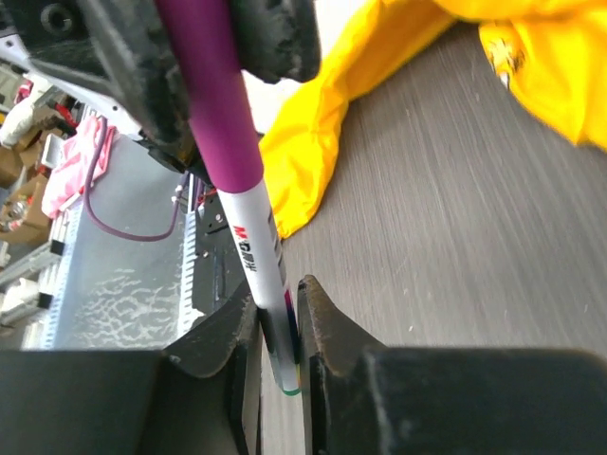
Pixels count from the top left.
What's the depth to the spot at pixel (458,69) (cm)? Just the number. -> 44.6
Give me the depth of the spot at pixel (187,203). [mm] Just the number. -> 634
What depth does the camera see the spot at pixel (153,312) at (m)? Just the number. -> 0.581
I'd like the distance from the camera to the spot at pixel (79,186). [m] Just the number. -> 0.867
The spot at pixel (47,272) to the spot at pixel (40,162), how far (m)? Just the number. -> 2.508
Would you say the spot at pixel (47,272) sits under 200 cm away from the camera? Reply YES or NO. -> YES
